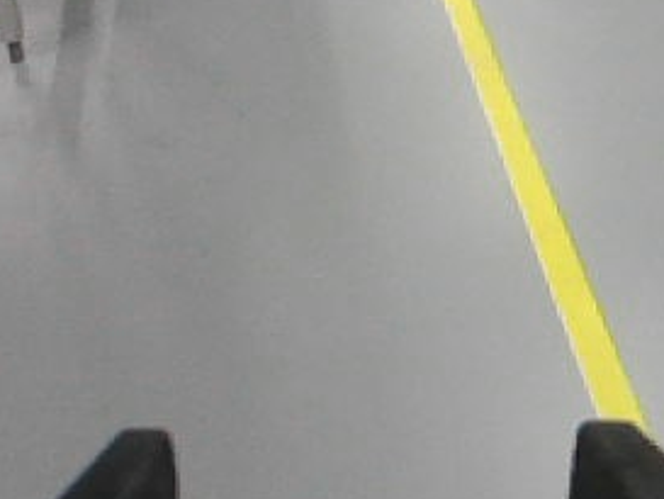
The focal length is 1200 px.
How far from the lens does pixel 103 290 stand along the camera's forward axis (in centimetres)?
164.9

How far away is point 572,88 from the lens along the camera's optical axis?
200.7 centimetres

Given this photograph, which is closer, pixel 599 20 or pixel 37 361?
pixel 37 361

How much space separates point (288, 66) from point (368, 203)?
1.387 feet

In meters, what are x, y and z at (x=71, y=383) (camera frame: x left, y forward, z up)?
(0.323, 1.518, -0.166)

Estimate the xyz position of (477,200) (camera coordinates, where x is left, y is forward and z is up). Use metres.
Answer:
(-0.217, 1.776, 0.073)

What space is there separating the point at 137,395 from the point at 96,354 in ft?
0.325

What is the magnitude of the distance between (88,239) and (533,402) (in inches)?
27.00

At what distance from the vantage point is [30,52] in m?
2.161

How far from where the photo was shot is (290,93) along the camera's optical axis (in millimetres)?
2021

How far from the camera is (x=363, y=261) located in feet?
5.490

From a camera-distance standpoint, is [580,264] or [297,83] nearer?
[580,264]

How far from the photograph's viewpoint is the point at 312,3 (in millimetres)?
2270

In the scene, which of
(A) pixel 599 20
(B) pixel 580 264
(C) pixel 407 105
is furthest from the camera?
(A) pixel 599 20

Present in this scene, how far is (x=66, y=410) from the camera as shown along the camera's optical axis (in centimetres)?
148.0

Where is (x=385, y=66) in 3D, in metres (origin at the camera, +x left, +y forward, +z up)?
(-0.094, 2.084, 0.319)

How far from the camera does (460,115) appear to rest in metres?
1.956

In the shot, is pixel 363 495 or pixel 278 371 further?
pixel 278 371

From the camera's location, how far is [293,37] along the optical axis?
2171mm

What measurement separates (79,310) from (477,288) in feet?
1.756

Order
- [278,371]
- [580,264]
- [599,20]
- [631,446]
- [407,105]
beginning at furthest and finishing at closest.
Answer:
[599,20]
[407,105]
[580,264]
[278,371]
[631,446]

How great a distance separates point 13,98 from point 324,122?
53.2 cm

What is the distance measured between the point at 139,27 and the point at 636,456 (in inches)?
85.91
